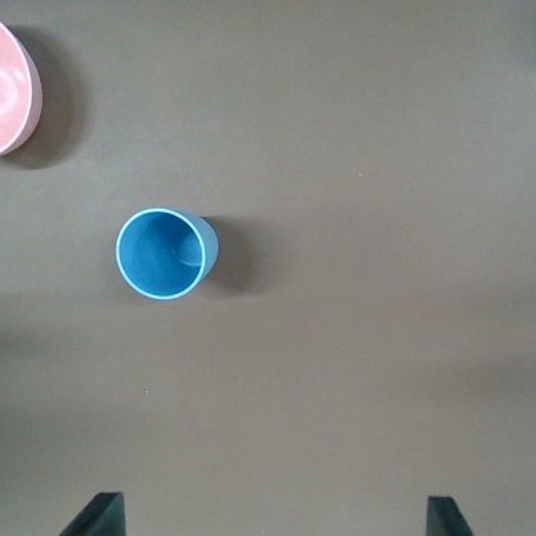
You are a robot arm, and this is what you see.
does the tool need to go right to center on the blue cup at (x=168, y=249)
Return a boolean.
false
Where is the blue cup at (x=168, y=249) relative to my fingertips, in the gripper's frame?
left 13.8 cm / up 9.1 cm / forward 38.8 cm
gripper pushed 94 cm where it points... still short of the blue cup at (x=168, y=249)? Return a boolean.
false
